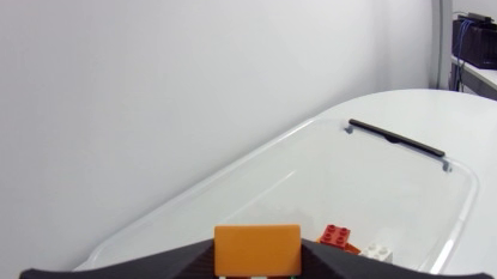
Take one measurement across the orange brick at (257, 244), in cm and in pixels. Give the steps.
Actual span ≈ 1.9 cm
Opposite edges: (257, 224), (257, 277)
Span in pixels = 277 - 224 = 53 px
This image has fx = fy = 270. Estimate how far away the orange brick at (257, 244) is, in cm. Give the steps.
Depth = focal length * actual span / span in pixels = 270 * 1.9 / 53 = 9.7 cm
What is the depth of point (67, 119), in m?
0.33
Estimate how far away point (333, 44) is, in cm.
65.5
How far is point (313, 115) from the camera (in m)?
0.71
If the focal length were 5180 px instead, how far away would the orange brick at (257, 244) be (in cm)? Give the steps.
Depth = focal length * actual span / span in pixels = 5180 * 1.9 / 53 = 185.7 cm
